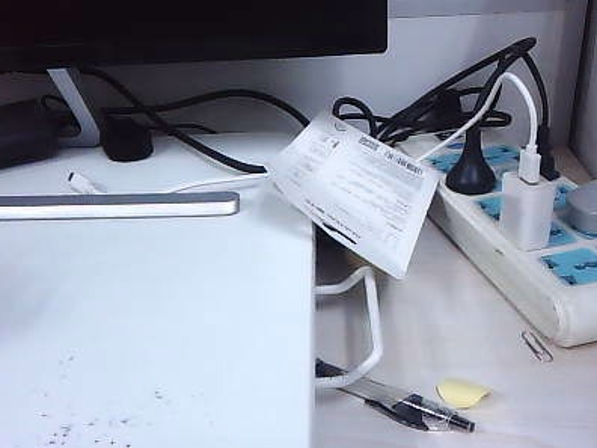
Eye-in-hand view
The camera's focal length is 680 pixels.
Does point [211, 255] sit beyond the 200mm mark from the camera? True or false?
True
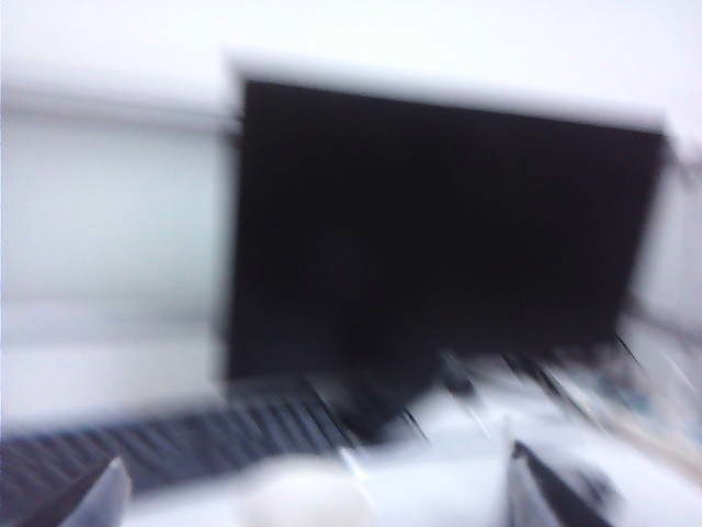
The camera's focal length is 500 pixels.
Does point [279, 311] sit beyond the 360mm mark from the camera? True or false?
True
